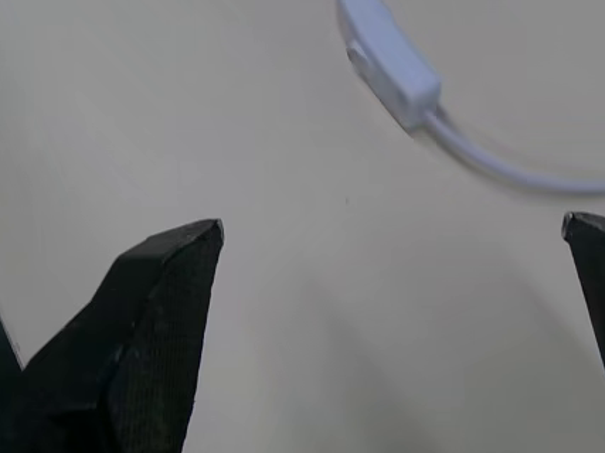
From the viewpoint of this photo, pixel (x=537, y=180) is 19.2cm away.
The actual distance between pixel (x=123, y=391) and pixel (x=516, y=169) is close to 16.8cm.
The depth of pixel (x=449, y=108) exceeds that of pixel (x=123, y=391) by 14.4cm.
In this image, the depth of pixel (x=111, y=326) is roughly 6.7cm.
Pixel (x=486, y=132) is at a depth of 20.3cm.
The depth of pixel (x=131, y=337) is 6.5cm.
Pixel (x=516, y=169) is at a depth of 19.5cm.
